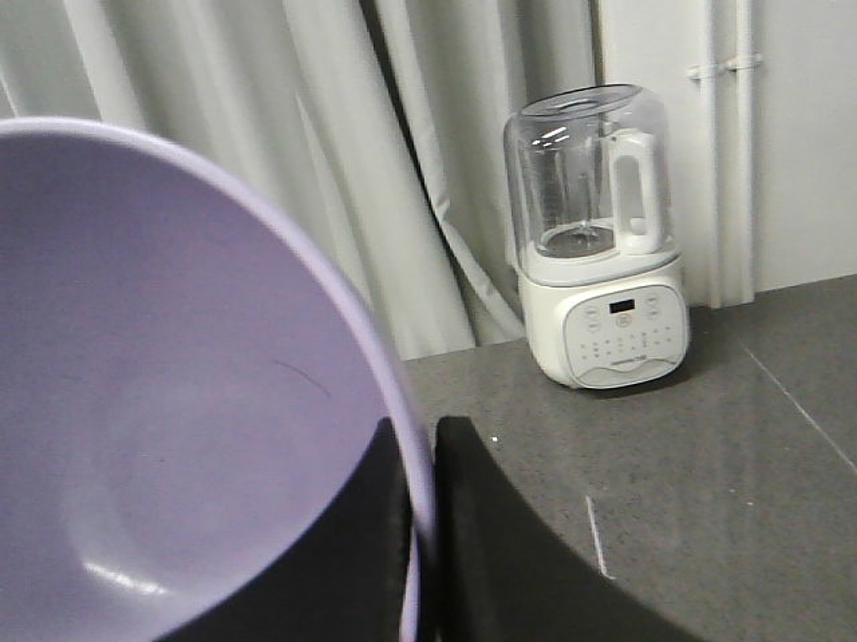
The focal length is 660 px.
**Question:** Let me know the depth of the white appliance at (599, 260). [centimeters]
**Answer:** Approx. 82.2 cm.

